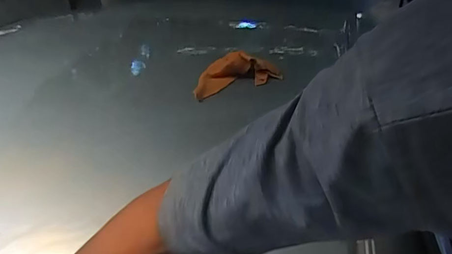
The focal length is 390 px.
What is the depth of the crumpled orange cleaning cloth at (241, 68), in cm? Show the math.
Edge pixels: (193, 94), (279, 70)
Real span ≈ 16.2 cm
Span in pixels = √((279 - 193)² + (94 - 70)²) = 89 px
Distance = focal length · real span / span in pixels = 390 · 16.2 / 89 = 71.0 cm
